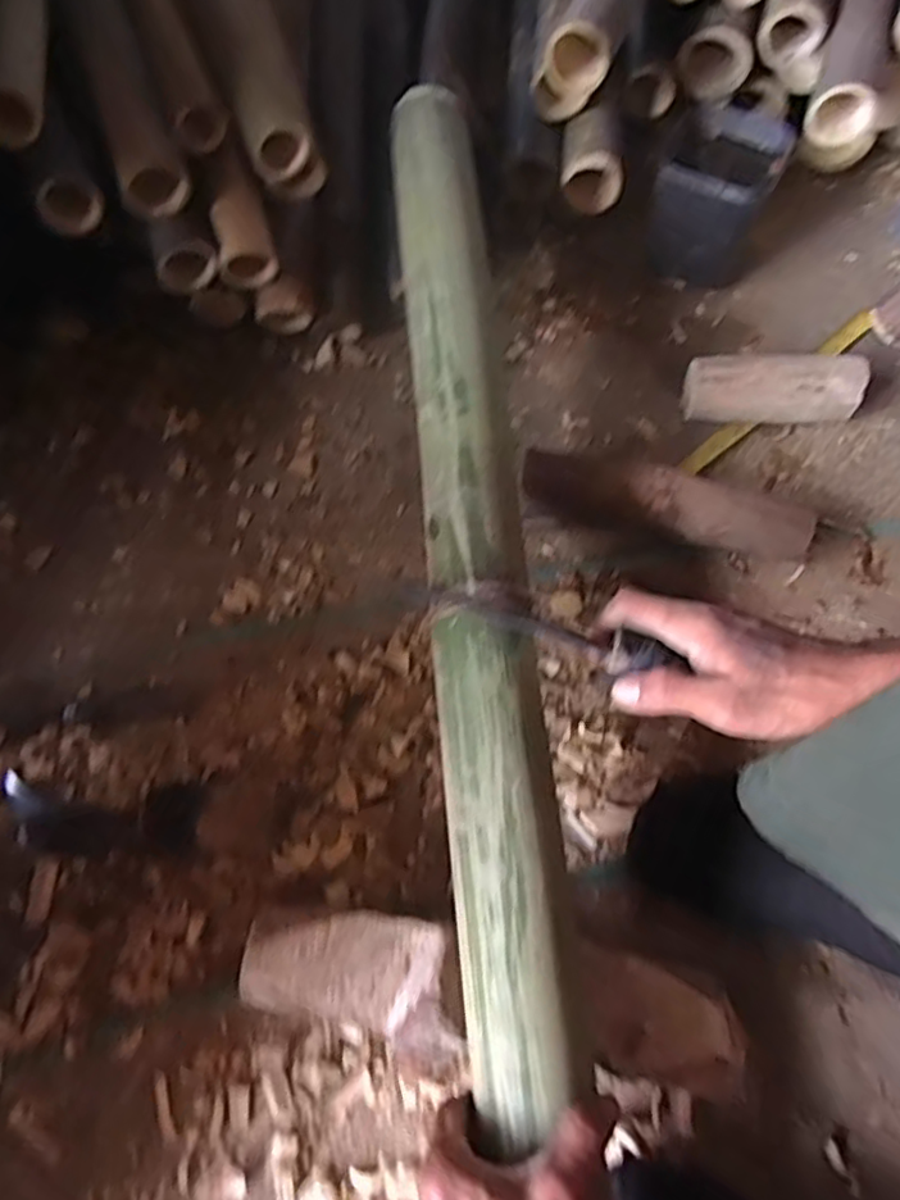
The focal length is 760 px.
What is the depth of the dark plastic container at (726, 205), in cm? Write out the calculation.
Edge pixels: (751, 109), (673, 280)
Physical span ~ 19.3 cm
Apparent span = sqrt((751 - 673)**2 + (280 - 109)**2) = 188 px
Depth = focal length * physical span / apparent span = 760 * 19.3 / 188 = 78.0 cm
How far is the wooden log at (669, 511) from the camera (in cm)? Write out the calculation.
Edge pixels: (521, 476), (815, 532)
Physical span ~ 26.5 cm
Apparent span = sqrt((815 - 521)**2 + (532 - 476)**2) = 299 px
Depth = focal length * physical span / apparent span = 760 * 26.5 / 299 = 67.4 cm
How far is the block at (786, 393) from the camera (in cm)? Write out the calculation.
Edge pixels: (682, 388), (867, 388)
Physical span ~ 17.5 cm
Apparent span = 867 - 682 = 185 px
Depth = focal length * physical span / apparent span = 760 * 17.5 / 185 = 71.9 cm
